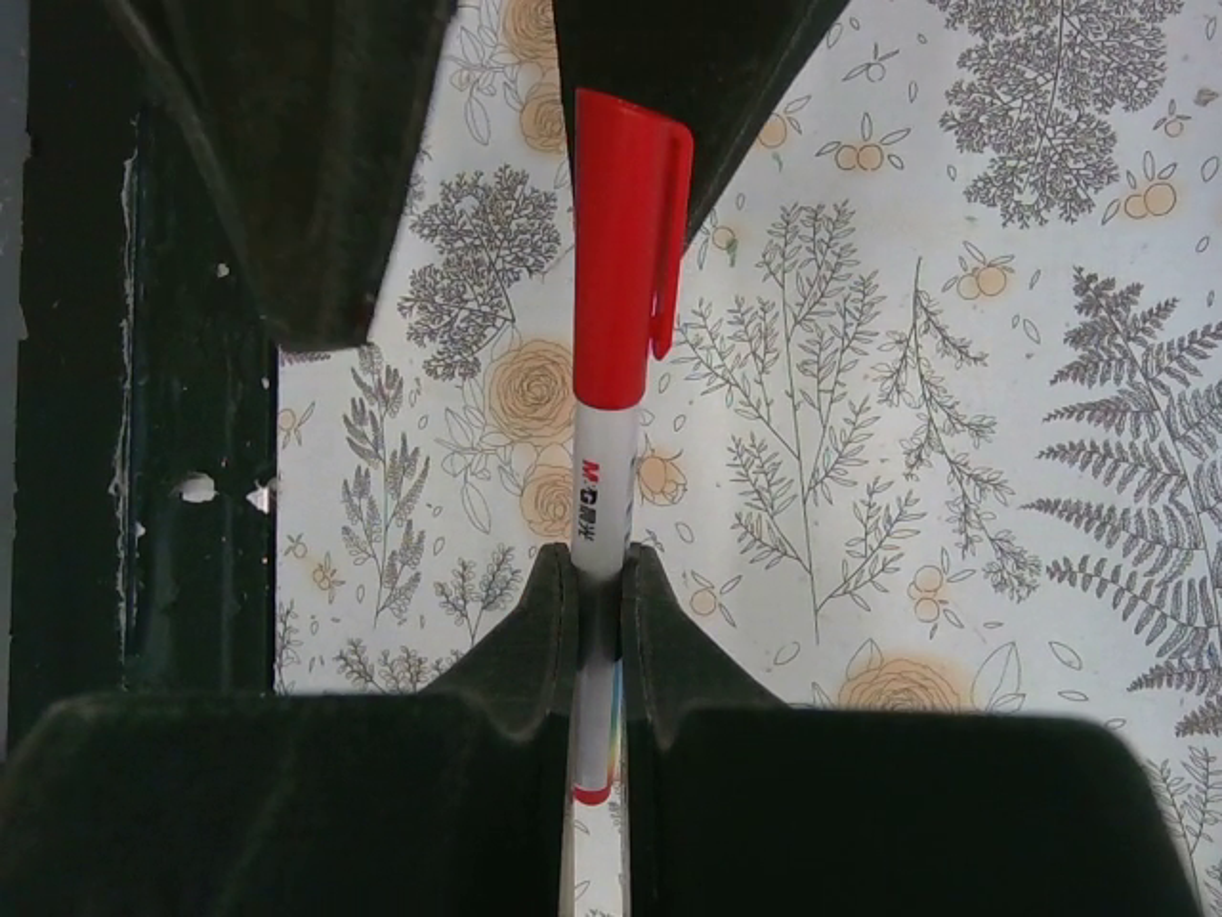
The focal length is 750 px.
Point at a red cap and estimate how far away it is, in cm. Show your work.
Location: (634, 153)
Edge pixels: (631, 406), (634, 106)
Apparent size = sqrt((634 - 631)**2 + (406 - 106)**2) = 300 px
True size ~ 4.0 cm
Distance from the camera = focal length * true size / apparent size = 750 * 4.0 / 300 = 10.0 cm
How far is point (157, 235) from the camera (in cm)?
31.4
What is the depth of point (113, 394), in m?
0.31
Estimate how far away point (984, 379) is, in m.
0.26
